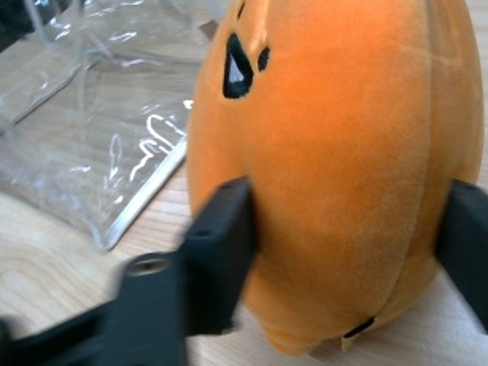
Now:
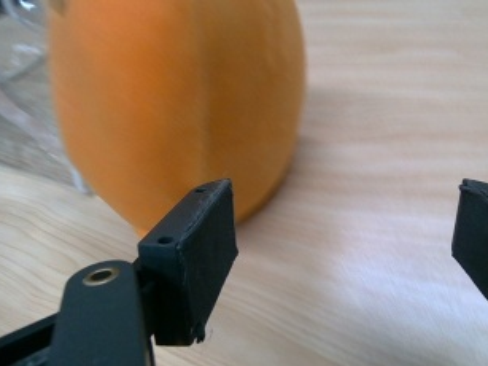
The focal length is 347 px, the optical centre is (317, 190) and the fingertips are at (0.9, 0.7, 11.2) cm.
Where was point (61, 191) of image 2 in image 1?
[81, 243]
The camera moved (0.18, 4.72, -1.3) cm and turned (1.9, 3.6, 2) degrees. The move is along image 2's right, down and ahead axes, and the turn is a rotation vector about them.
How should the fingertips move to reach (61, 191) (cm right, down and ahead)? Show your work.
In image 1: (81, 243)
Lens distortion: small
With the camera's turn undone = (81, 243) rotated by (-1.9, -3.6, -2) degrees = (48, 267)
Disparity in y = 267 − 191 = 76 px
Pixels from centre = 267 − 190 = 77 px
Depth = (focal length × move down − pixels from centre × move ahead) ÷ disparity = (347 × 4.72 − 77 × (-1.3)) ÷ 76 = (1637.84 − (-100.1)) ÷ 76 = 1737.94 ÷ 76 = 22.9 cm
Right of the camera ≈ -17.1 cm
Down from the camera ≈ 0.1 cm
Offset = (right, down, depth) − fingertips = (-17.1, 0.1, 22.9) − (0.9, 0.7, 11.2) = (-18.0, -0.6, 11.7) cm
Between the fingers? no
